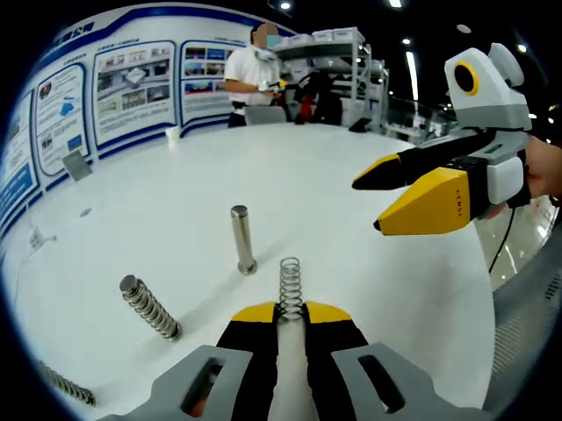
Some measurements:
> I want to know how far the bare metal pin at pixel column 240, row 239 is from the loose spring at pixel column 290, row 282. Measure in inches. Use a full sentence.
As the crow flies, the bare metal pin at pixel column 240, row 239 to the loose spring at pixel column 290, row 282 is 2.0 inches.
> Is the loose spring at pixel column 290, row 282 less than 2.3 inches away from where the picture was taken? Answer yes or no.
No
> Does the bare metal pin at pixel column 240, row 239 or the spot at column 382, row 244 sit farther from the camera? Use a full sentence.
Comparing the spot at column 382, row 244 and the bare metal pin at pixel column 240, row 239, the more distant object is the spot at column 382, row 244.
